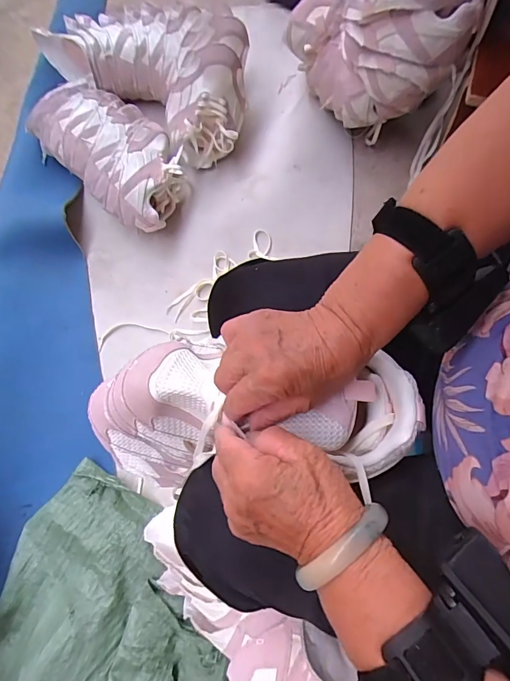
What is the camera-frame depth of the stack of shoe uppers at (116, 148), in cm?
85.6
